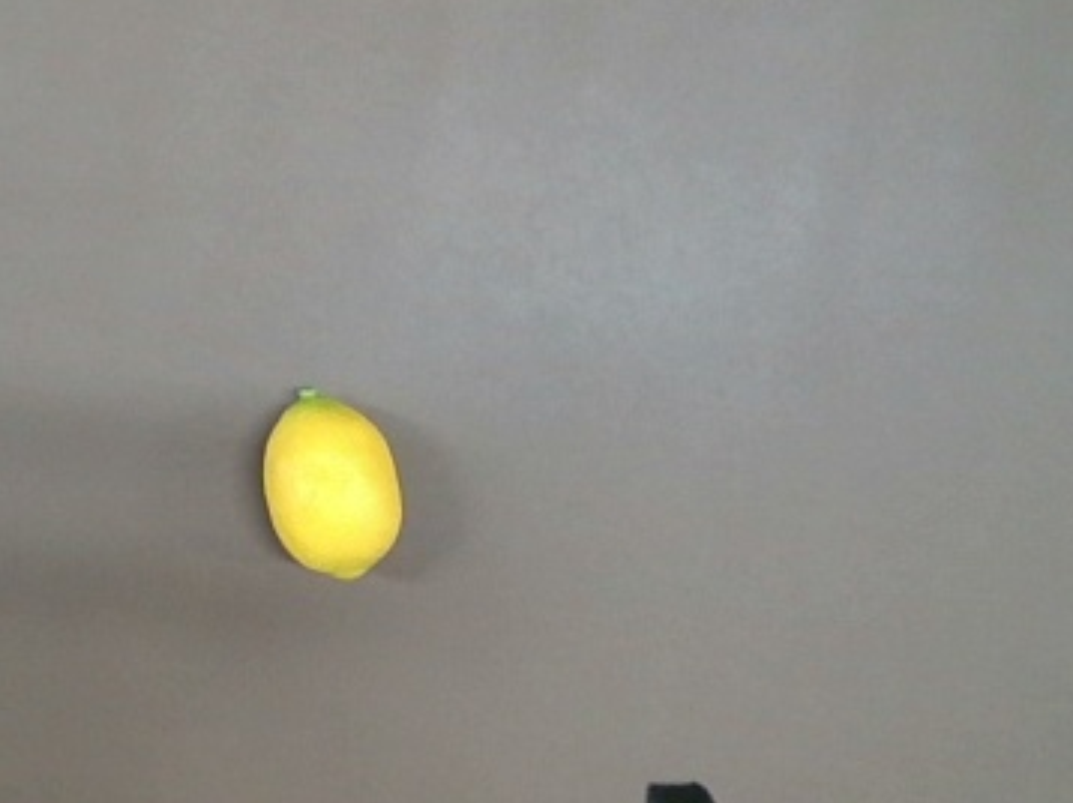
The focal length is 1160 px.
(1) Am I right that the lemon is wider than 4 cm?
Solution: Yes.
